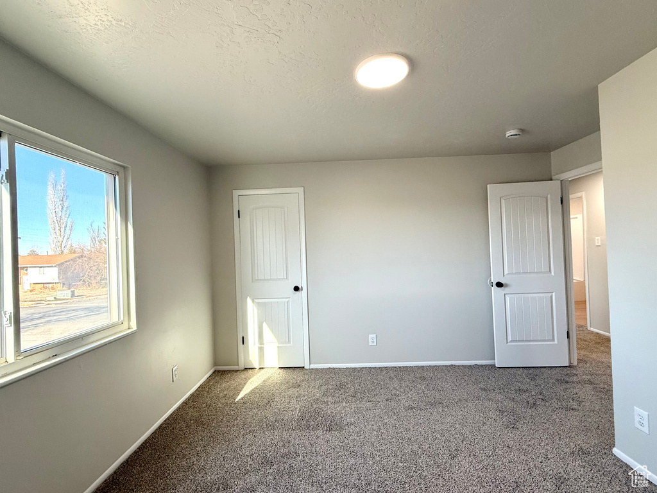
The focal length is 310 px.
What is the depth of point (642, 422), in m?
1.789
